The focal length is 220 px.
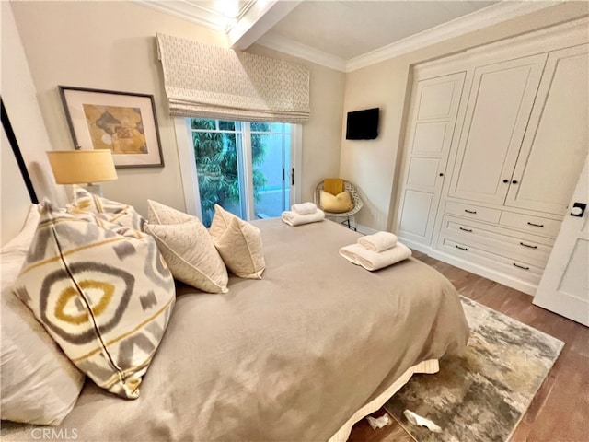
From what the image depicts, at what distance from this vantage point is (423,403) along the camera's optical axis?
4.08 ft

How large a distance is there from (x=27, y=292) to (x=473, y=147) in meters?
3.36

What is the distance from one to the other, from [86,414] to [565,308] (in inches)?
124

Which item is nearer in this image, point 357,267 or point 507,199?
point 357,267

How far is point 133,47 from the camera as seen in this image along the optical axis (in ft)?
6.80

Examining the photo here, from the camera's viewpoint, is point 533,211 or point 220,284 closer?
point 220,284

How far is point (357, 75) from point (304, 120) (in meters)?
1.10

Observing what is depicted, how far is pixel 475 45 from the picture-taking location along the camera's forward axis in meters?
2.23

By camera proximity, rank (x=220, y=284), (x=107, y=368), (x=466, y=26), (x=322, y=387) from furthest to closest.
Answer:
(x=466, y=26)
(x=220, y=284)
(x=322, y=387)
(x=107, y=368)

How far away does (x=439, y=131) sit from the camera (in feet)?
8.81

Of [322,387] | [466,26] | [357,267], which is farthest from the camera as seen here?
[466,26]

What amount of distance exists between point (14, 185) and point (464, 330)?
2682mm

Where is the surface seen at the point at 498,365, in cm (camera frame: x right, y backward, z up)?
(135, -149, -96)

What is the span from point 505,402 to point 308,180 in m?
3.04

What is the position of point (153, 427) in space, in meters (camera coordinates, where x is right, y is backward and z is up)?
(-0.38, -0.61, -0.56)

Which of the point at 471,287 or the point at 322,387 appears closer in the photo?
the point at 322,387

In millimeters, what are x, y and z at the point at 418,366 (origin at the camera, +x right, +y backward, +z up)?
(724, -1308, -847)

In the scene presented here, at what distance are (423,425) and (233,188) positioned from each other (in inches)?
113

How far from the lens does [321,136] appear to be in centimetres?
353

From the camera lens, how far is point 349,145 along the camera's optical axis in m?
3.69

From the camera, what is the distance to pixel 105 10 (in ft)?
6.27

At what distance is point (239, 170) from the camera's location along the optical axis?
3035mm

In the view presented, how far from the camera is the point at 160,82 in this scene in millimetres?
2244
